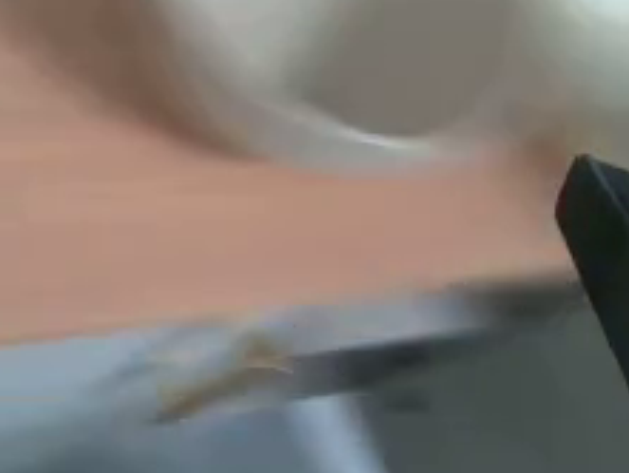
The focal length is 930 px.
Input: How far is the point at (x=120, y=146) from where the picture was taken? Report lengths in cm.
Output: About 30.6 cm
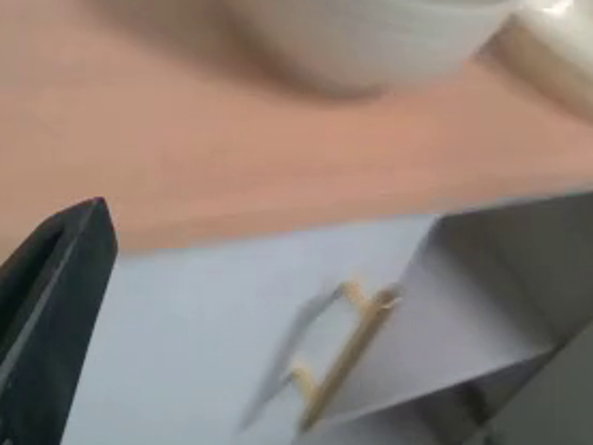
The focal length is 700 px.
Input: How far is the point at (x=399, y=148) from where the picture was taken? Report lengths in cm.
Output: About 30.2 cm
